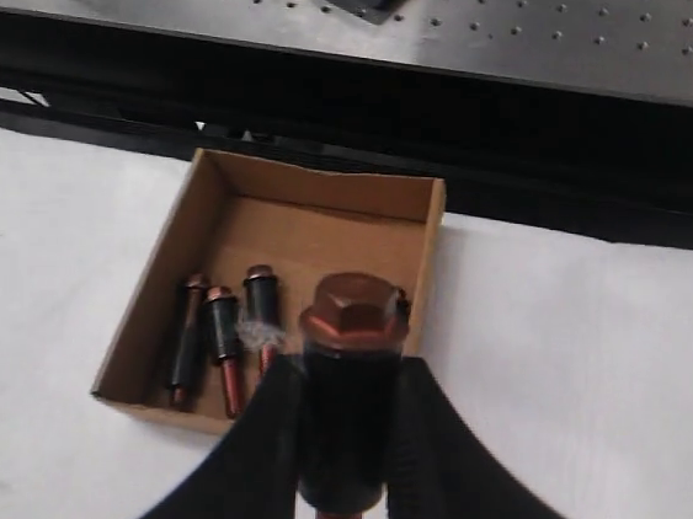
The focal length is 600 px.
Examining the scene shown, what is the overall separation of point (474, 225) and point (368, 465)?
0.927 ft

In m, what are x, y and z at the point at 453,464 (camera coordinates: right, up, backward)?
(0.014, -0.026, -0.079)

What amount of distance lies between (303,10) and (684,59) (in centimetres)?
24.0

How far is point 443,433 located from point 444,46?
0.334 m

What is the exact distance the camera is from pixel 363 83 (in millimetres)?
379

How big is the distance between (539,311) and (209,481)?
0.302 meters

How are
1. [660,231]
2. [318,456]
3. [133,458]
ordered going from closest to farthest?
[318,456]
[133,458]
[660,231]

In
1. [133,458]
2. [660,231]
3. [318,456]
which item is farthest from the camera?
[660,231]

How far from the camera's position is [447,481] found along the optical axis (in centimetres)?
7.5

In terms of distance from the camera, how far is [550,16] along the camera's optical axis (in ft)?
1.252

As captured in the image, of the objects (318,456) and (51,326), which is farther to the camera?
(51,326)

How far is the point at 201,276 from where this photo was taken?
360 mm

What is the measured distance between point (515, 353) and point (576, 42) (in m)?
0.196

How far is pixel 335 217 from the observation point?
0.387 metres

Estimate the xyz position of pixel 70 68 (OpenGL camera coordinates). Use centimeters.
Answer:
(-20.3, 14.1, -44.2)

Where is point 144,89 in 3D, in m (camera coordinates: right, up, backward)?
(-0.147, 0.125, -0.438)

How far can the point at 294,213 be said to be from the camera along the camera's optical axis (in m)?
0.391

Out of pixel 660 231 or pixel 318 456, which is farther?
pixel 660 231

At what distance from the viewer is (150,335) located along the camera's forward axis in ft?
1.110

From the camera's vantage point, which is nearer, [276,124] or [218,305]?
[218,305]

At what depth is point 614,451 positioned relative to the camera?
0.312 meters

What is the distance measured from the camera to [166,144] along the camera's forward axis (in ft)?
1.434

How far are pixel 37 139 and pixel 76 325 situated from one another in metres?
0.157
